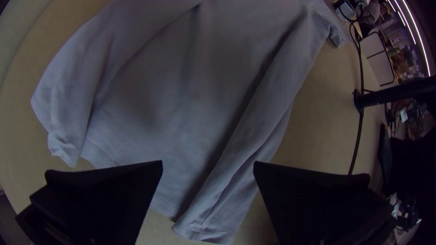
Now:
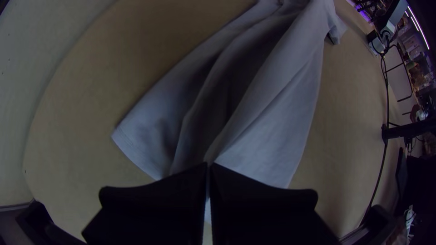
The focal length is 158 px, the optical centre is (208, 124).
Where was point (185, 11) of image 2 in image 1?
out of view
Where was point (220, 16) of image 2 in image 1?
out of view
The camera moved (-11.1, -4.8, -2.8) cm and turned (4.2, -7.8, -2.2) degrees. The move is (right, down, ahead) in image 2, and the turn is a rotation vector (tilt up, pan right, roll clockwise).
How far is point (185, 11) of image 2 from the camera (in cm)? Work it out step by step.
In image 1: out of view, so can't triangulate
Depth ≈ 23.5 cm
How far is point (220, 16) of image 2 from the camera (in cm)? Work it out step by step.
In image 1: out of view, so can't triangulate
Depth ≈ 23.3 cm
